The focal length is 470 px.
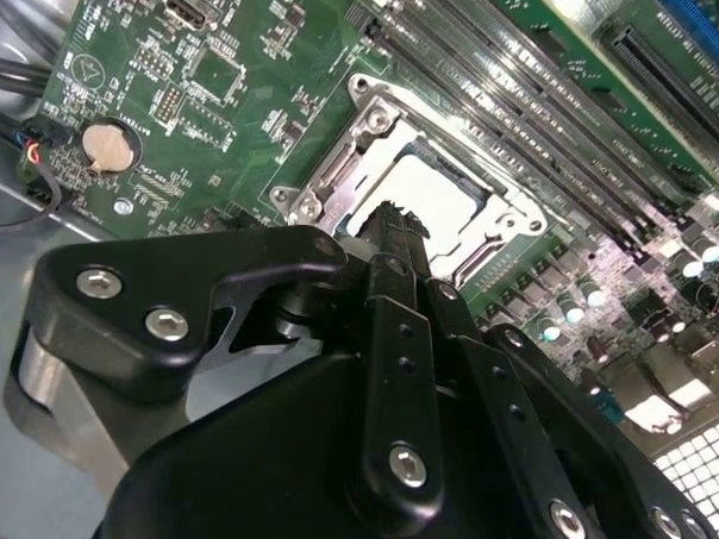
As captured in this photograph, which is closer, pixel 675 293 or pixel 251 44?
pixel 251 44

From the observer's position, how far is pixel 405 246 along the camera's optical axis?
140 mm

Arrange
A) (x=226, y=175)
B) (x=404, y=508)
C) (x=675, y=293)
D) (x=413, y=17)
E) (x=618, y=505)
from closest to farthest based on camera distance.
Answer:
(x=404, y=508) → (x=618, y=505) → (x=413, y=17) → (x=226, y=175) → (x=675, y=293)

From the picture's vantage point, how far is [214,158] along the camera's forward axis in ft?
0.63

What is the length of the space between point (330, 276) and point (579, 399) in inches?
2.41

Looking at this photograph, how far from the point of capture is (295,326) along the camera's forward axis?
108 millimetres

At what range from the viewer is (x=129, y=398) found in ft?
0.23

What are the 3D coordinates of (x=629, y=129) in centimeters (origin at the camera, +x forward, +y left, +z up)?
(17.1, -9.9, 5.1)

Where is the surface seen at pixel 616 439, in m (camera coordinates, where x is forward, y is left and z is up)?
(0.094, -0.051, -0.034)

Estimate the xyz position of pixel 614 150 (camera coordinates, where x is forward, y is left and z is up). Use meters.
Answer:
(0.181, -0.099, 0.046)

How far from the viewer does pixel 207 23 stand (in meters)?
0.16

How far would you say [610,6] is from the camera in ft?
0.52

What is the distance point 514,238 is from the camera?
0.21m

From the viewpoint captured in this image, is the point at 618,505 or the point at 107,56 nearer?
the point at 618,505

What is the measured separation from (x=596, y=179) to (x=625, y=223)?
0.087 ft

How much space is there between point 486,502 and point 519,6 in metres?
0.14

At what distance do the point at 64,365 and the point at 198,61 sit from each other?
138 millimetres

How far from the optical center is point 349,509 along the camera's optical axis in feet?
0.20

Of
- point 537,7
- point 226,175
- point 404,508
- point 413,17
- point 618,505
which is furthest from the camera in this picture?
point 226,175

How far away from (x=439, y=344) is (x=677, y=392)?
0.563 ft

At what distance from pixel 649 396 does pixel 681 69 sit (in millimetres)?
140

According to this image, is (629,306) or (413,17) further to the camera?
(629,306)

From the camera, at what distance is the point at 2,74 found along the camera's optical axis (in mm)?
185
